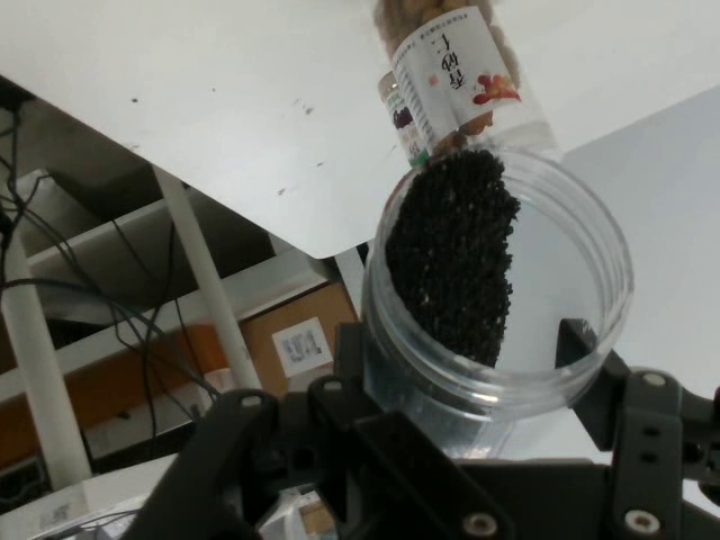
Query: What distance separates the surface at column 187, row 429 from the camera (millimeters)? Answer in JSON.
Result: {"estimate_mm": 1224}
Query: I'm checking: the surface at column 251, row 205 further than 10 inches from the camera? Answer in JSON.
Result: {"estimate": true}
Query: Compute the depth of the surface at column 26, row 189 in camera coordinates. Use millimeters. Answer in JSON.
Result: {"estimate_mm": 1414}
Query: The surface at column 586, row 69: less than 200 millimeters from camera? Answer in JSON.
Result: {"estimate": false}
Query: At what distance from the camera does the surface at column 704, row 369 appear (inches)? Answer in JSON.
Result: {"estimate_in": 40}
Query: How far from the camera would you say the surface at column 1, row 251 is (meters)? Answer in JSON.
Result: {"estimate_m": 0.65}
